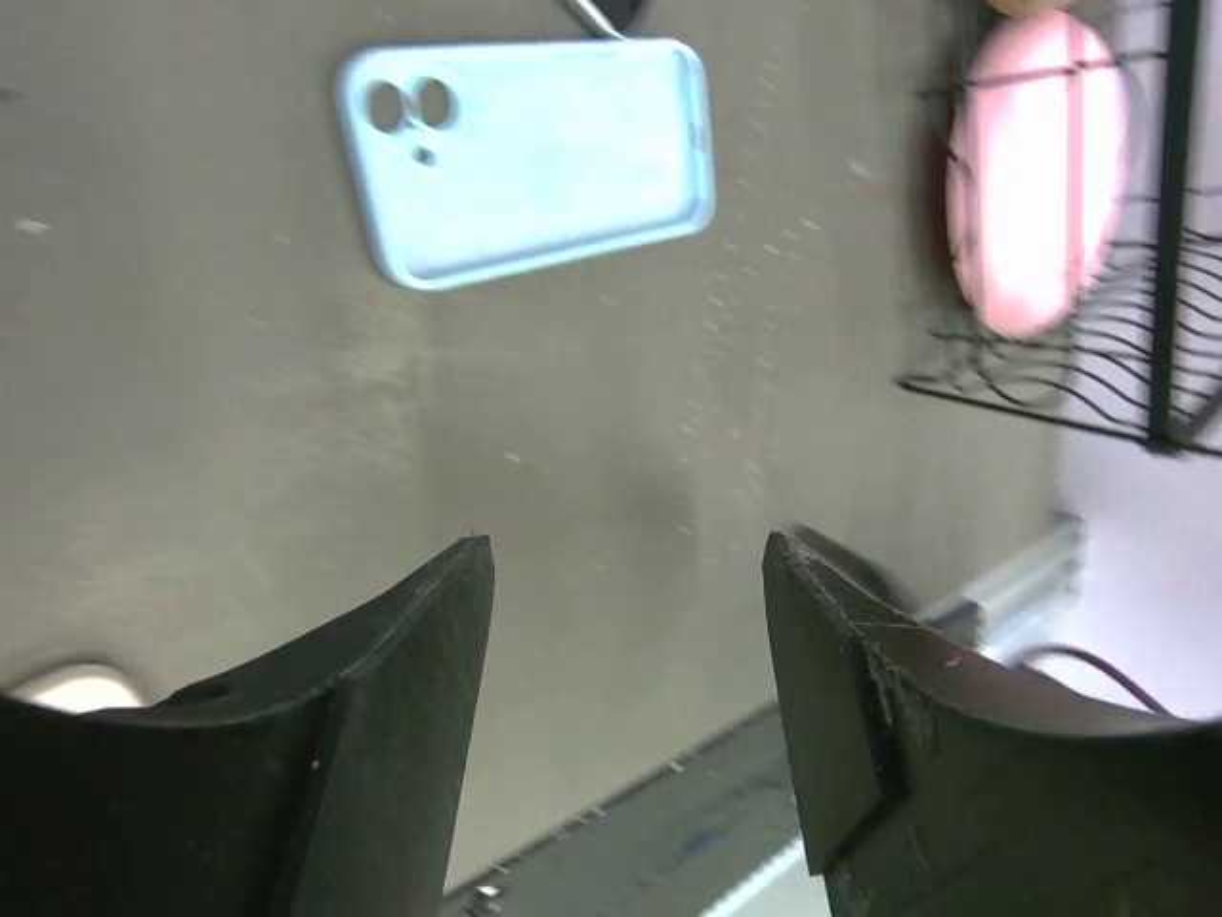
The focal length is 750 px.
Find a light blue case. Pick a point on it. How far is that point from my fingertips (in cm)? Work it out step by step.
Where the fingertips would meet: at (625, 556), depth ≈ 14.9 cm
Light blue case: at (569, 153), depth ≈ 29.1 cm
Ahead = object depth − fingertip depth = 29.1 − 14.9 = 14.2 cm
Right of the fingertips ≈ -2.1 cm
Down from the fingertips ≈ -13.9 cm
Straight-line distance = √(ahead² + right² + down²) = √(14.2² + (-2.1)² + (-13.9)²) = 20.0 cm
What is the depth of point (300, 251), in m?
0.239
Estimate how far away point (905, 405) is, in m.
0.487
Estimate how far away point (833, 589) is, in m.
0.111
